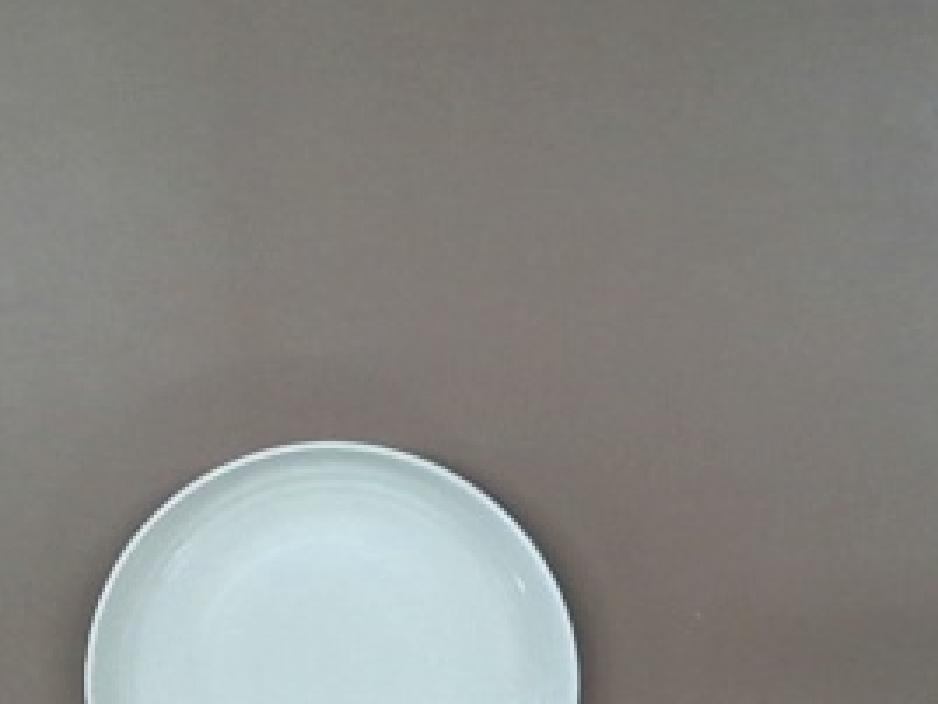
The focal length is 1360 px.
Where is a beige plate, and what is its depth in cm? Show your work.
Location: (334, 688)
Edge pixels: (85, 684), (579, 684)
Span in the image = 579 − 85 = 494 px
Physical span ≈ 20.0 cm
Depth = focal length × physical span / span in the image = 1360 × 20.0 / 494 = 55.1 cm
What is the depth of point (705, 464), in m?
0.557
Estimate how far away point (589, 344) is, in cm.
55.2
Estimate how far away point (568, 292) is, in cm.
54.9
